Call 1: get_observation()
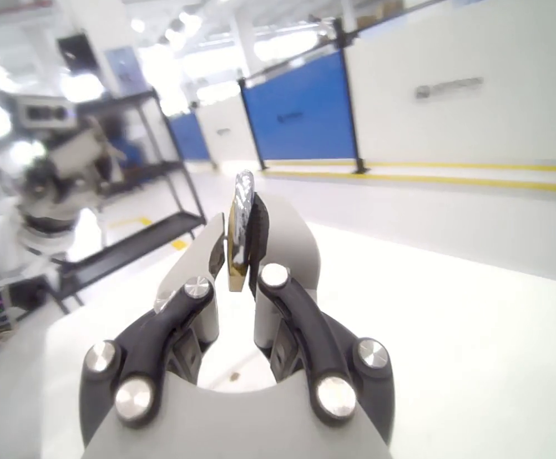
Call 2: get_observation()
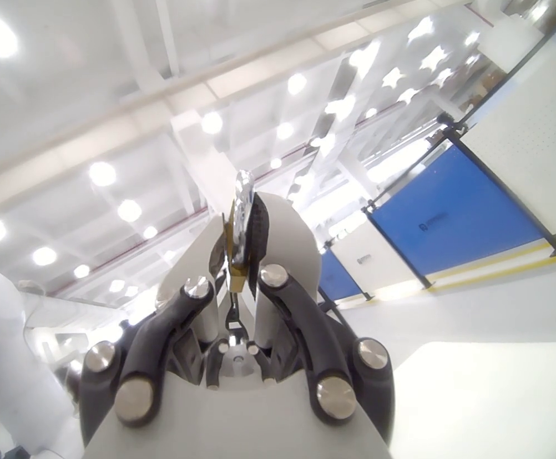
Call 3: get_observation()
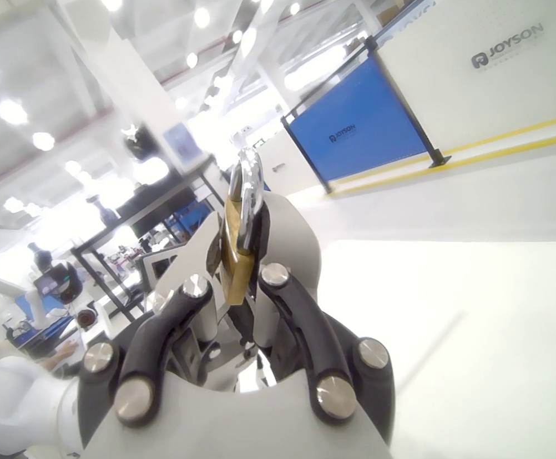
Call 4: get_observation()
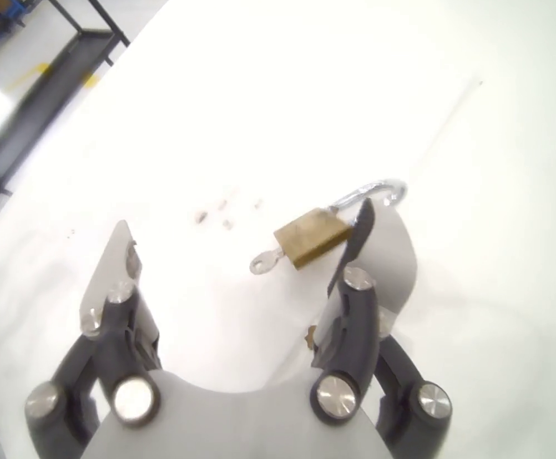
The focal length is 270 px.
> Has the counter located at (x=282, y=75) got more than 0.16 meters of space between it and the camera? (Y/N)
Y
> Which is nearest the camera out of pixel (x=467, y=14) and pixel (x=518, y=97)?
pixel (x=518, y=97)
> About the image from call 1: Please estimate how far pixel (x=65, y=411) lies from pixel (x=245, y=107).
3.26 meters
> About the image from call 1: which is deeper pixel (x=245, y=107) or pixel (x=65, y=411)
pixel (x=245, y=107)
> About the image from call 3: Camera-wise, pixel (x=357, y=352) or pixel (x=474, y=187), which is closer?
pixel (x=357, y=352)
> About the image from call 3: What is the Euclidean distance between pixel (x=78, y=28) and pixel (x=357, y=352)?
3.47 meters
